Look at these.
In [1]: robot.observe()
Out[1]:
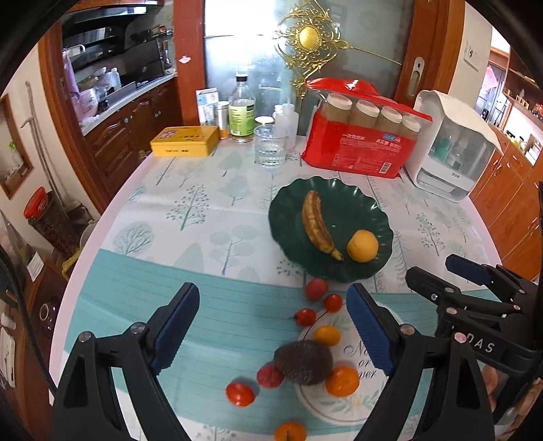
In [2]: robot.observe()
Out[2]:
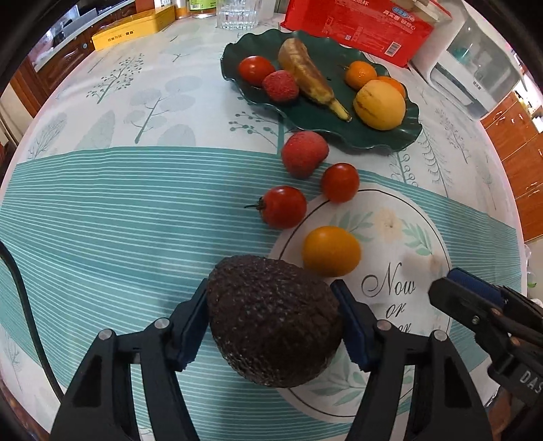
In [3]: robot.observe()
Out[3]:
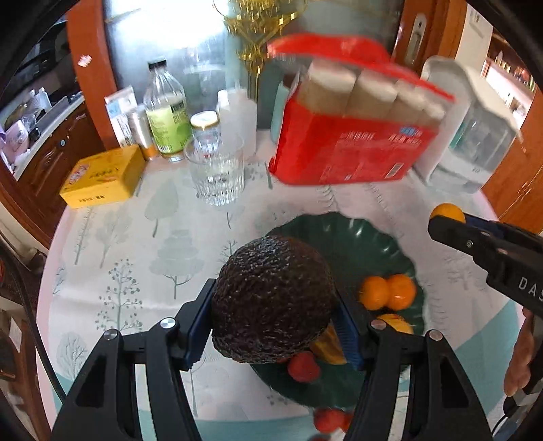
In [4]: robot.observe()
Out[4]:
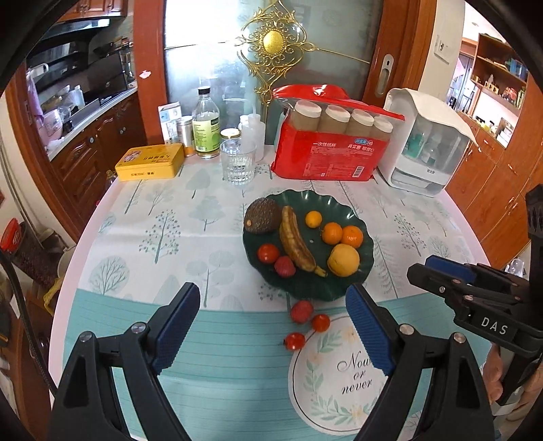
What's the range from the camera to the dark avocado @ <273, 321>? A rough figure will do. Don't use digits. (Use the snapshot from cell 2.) Seventy-two millimetres.
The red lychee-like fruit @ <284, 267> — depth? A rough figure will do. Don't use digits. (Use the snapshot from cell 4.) Three hundred eleven millimetres.
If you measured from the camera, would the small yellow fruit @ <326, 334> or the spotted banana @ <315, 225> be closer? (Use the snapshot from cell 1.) The small yellow fruit.
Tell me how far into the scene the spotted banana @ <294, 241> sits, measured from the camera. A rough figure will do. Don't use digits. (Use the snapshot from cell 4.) Three hundred thirty-three millimetres.
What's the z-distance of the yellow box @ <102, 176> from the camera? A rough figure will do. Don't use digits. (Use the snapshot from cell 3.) Two hundred sixty-eight millimetres.
